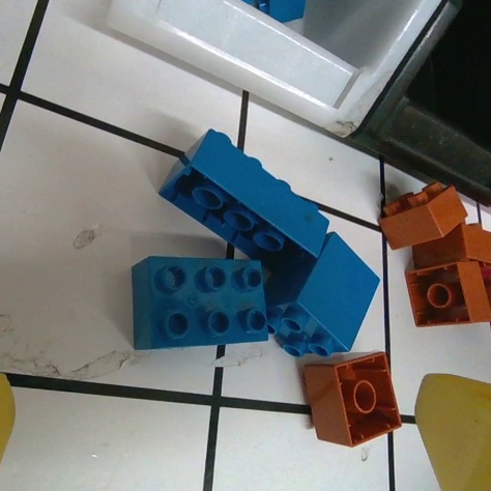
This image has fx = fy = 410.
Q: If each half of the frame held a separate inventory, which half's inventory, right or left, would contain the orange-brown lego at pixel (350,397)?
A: Right
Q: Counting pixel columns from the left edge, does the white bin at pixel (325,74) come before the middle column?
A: No
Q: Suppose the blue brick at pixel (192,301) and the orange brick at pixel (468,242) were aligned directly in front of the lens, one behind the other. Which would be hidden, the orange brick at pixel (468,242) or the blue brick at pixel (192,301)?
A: The orange brick
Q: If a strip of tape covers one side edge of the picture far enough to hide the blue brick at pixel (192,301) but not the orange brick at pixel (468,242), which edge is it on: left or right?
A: Left
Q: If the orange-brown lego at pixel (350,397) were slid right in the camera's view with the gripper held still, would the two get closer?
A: No
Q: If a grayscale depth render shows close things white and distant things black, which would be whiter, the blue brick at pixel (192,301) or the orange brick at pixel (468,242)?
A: The blue brick
